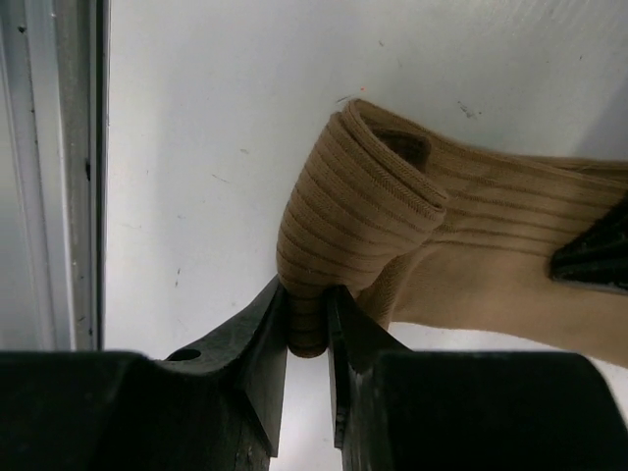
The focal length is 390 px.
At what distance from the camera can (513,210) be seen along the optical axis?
0.434 ft

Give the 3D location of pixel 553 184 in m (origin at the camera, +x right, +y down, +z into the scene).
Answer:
(0.077, -0.016, 0.127)

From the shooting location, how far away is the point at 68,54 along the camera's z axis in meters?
0.13

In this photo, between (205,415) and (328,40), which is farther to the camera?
(328,40)

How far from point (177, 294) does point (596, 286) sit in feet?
0.55

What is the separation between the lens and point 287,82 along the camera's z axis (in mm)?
124

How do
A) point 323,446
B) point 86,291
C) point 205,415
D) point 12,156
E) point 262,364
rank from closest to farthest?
point 205,415
point 262,364
point 12,156
point 86,291
point 323,446

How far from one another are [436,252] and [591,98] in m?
0.07

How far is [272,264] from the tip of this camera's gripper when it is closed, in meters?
0.02

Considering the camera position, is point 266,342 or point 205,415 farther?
point 266,342

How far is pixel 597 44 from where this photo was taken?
10.9cm

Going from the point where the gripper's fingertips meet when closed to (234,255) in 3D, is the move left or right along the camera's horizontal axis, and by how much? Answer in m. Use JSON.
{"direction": "left", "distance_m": 0.032}

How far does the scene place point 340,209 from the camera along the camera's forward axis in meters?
0.11

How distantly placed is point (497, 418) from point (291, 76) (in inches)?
4.53

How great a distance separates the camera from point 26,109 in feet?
0.45

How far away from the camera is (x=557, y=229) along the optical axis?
0.14 m

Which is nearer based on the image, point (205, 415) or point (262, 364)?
point (205, 415)

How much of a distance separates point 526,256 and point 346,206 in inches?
3.08

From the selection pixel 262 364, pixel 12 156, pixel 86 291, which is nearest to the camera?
pixel 262 364

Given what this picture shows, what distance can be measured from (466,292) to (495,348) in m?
0.04

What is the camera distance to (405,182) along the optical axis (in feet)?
0.35

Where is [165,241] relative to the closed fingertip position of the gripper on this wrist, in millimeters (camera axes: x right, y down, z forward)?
(-62, -15, 15)

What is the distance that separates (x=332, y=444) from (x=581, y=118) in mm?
219

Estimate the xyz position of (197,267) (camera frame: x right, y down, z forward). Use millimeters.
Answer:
(-55, 15, 171)

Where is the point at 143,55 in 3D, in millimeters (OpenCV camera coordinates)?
(-58, -58, 124)

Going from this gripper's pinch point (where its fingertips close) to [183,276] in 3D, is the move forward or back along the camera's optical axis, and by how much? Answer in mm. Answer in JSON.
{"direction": "forward", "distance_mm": 25}

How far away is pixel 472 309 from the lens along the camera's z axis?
157mm
